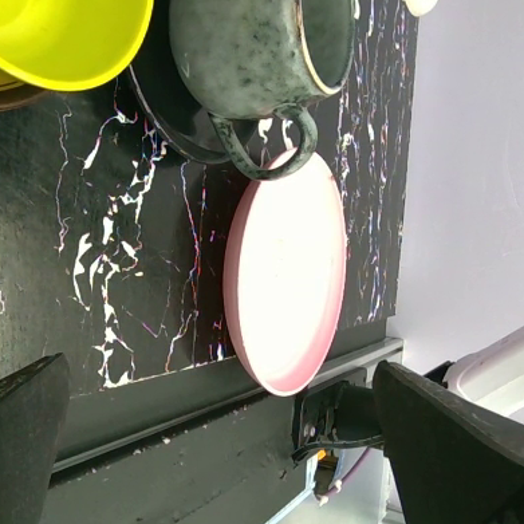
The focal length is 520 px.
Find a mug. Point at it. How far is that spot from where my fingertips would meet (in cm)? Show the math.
Where the fingertips would meet: pixel (224, 373), depth ≈ 14.9 cm
Mug: pixel (263, 46), depth ≈ 25.2 cm
Forward = object depth − fingertip depth = 25.2 − 14.9 = 10.3 cm
Right of the fingertips ≈ 1.8 cm
Down from the fingertips ≈ -14.5 cm
Straight-line distance = √(forward² + right² + down²) = √(10.3² + 1.8² + (-14.5)²) = 17.9 cm
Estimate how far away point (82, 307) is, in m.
0.269
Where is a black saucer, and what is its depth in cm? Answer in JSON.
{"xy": [182, 122], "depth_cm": 31.2}
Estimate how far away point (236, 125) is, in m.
0.347
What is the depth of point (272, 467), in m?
0.472
